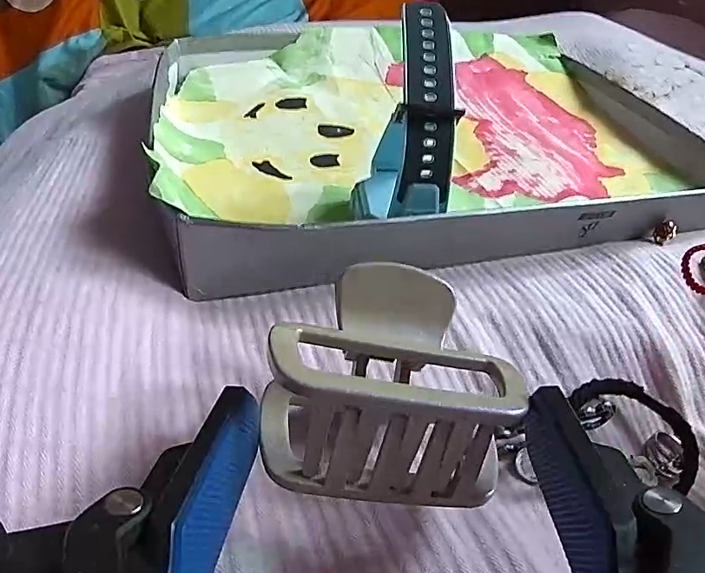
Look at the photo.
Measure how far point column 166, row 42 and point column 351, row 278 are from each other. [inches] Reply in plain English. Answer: About 45.0 inches.
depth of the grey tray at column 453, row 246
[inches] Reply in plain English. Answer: Looks like 8.4 inches.
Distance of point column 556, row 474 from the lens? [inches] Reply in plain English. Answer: It's roughly 3.6 inches from the lens.
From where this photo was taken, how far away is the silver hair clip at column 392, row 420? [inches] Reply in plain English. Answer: 4.2 inches.
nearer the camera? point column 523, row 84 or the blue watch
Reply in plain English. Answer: The blue watch is the nearer one.
